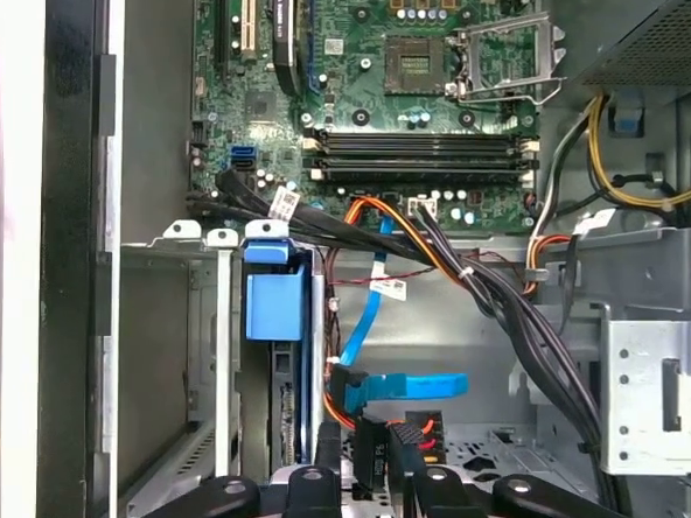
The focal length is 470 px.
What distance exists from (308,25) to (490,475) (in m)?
0.308

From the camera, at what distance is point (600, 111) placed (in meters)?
0.319

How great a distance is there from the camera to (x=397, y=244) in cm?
27.6

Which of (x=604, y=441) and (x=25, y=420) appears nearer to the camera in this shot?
(x=604, y=441)

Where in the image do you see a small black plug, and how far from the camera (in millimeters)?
[375, 449], 149 millimeters

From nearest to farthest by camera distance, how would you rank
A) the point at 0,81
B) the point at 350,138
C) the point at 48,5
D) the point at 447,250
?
the point at 48,5 < the point at 447,250 < the point at 350,138 < the point at 0,81

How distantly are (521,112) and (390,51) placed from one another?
0.103m

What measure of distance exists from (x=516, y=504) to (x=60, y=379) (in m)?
0.158

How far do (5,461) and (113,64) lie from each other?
1.079ft

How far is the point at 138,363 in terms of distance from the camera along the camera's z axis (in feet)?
0.799

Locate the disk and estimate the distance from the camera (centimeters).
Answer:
(276,314), 18.6 centimeters

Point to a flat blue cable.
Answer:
[416, 385]

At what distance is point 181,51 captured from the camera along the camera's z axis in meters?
0.305

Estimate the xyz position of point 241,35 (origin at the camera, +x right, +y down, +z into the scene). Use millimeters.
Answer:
(-72, -155, 321)

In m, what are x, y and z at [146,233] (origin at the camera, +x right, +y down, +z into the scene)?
(-0.100, -0.013, 0.230)

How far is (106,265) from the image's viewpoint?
0.175 metres

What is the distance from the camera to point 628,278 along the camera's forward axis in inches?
8.93

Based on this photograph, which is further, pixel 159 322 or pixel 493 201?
pixel 493 201

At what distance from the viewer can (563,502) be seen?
4.02 inches

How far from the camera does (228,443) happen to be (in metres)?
0.188
